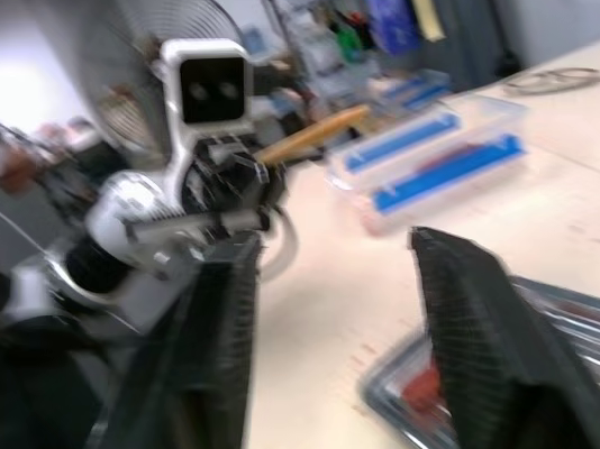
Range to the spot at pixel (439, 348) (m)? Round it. It's about 0.08 metres away.
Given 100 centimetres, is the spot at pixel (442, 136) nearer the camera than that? Yes.
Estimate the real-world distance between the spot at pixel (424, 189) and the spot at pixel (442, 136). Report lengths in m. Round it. About 0.15 metres.
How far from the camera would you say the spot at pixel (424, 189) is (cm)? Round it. 43 centimetres from the camera.
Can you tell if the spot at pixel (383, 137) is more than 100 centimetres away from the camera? No.
